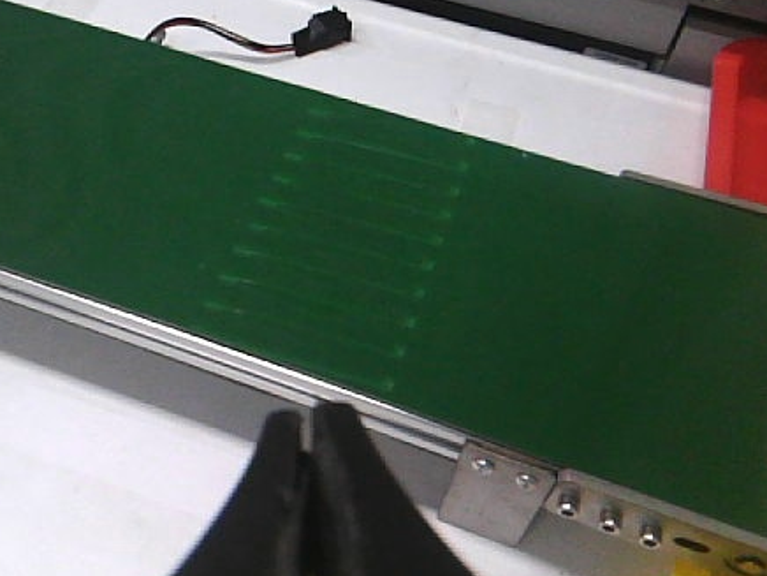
Measured sideways from the fingers, the position of the green conveyor belt at (588, 321) is 4 inches right.
The distance from the camera to the green conveyor belt at (588, 321) comes out to 13 inches.
